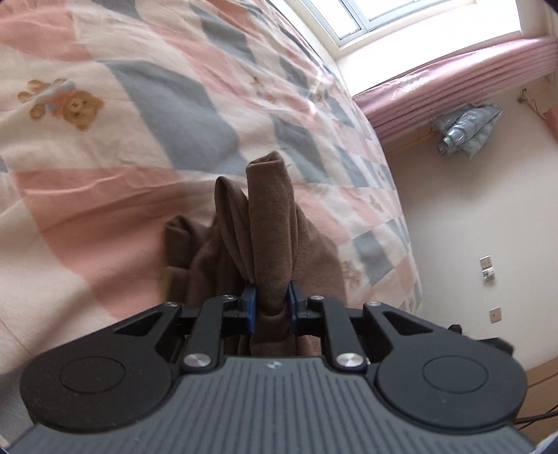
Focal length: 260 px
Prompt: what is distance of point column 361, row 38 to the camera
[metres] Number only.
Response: 1.918

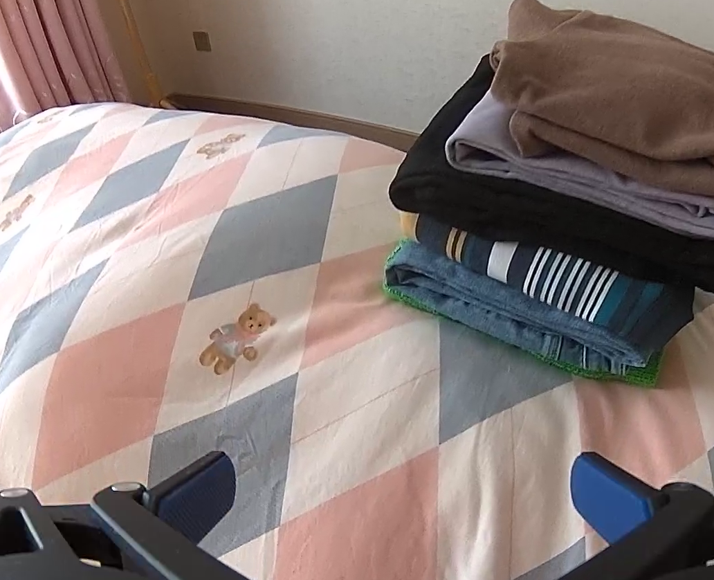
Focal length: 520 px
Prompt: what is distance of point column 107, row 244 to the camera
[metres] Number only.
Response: 0.597

